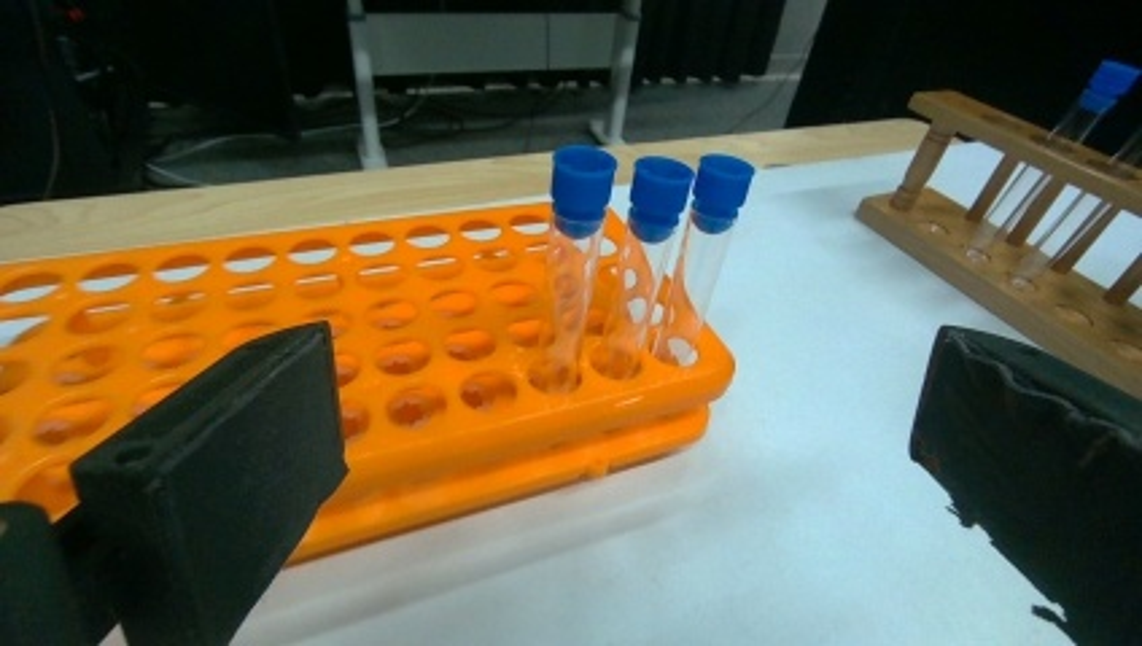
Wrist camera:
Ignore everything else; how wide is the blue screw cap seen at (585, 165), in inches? I'd estimate 0.6in.
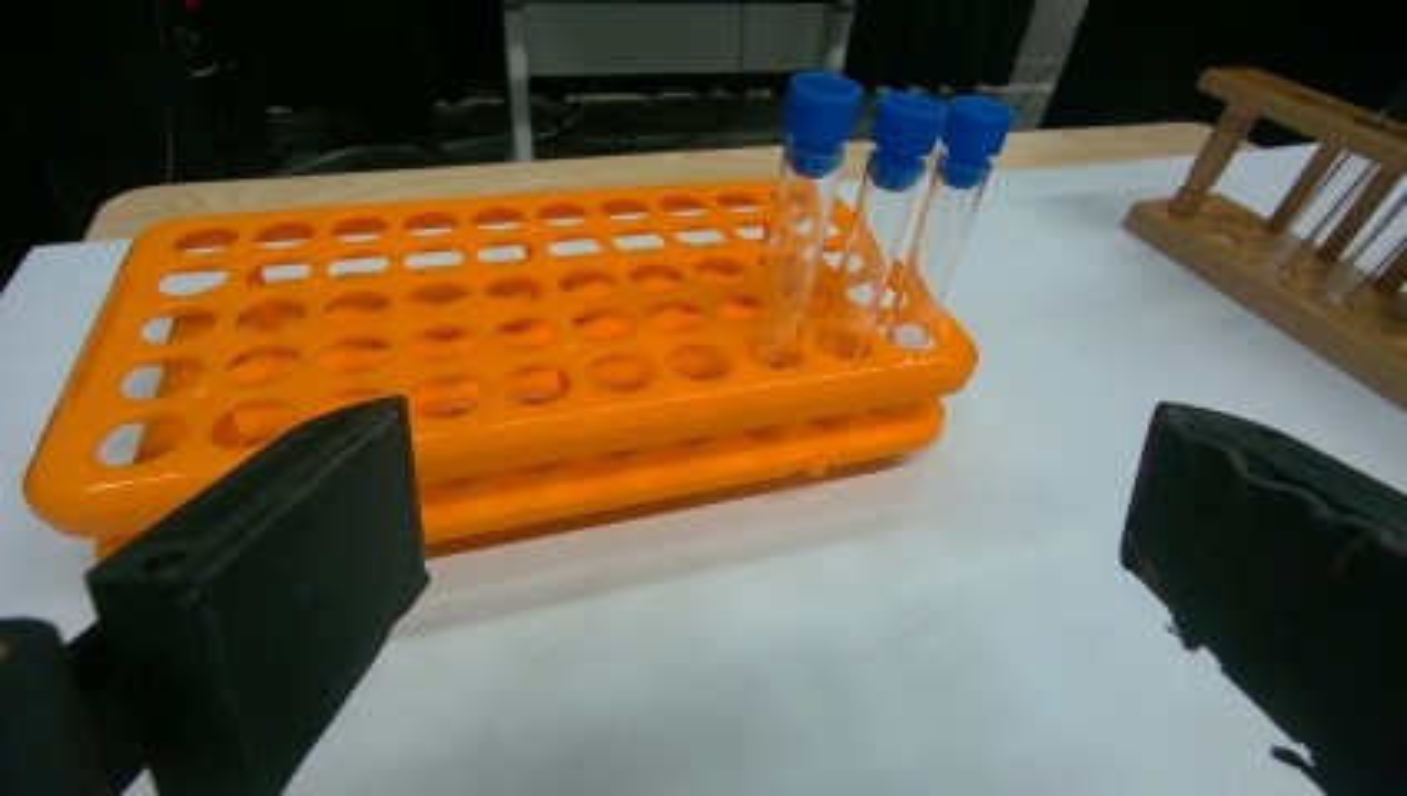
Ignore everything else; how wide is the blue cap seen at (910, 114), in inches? I'd estimate 0.6in.
